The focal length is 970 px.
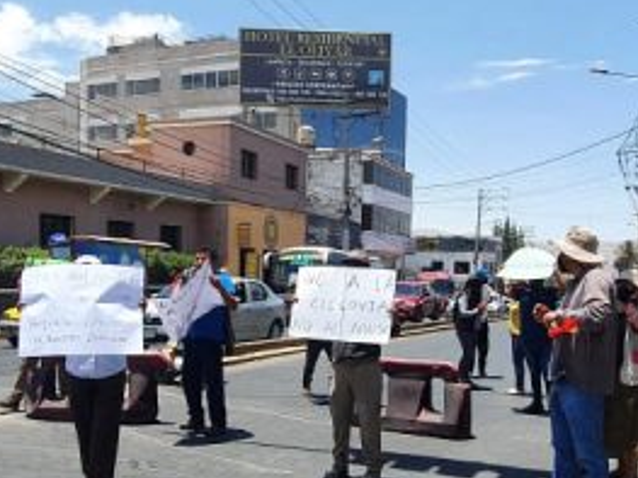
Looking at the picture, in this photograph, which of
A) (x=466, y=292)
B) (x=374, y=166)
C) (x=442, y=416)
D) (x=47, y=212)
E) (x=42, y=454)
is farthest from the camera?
(x=374, y=166)

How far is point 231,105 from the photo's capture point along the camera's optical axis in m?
74.2

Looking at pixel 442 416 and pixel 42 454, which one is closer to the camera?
pixel 42 454

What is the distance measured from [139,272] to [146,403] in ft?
11.3

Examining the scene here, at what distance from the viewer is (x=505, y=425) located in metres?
10.3

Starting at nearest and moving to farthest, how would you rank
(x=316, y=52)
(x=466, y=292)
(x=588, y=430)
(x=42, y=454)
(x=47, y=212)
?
(x=588, y=430) < (x=42, y=454) < (x=466, y=292) < (x=47, y=212) < (x=316, y=52)

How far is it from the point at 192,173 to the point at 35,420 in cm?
3536

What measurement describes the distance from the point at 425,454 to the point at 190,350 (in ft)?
7.72

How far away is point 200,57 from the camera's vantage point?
76270mm

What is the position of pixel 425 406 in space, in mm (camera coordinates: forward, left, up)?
(9577, -1062, -1672)

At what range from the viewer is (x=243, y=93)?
163 feet

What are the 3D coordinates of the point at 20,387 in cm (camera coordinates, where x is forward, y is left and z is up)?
(1013, 312, -156)

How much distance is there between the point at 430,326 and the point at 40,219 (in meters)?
13.7

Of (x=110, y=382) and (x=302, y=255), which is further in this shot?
(x=302, y=255)

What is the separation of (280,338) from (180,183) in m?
18.7

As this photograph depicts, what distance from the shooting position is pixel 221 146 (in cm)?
4414

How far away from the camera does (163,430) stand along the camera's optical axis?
923 cm

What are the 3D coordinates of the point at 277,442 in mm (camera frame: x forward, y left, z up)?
(8727, 375, -1855)

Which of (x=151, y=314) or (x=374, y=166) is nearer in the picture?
(x=151, y=314)

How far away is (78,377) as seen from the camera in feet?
20.4

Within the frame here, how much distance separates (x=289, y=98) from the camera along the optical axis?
49828mm

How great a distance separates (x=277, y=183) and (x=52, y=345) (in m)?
42.6

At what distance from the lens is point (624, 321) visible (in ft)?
20.6
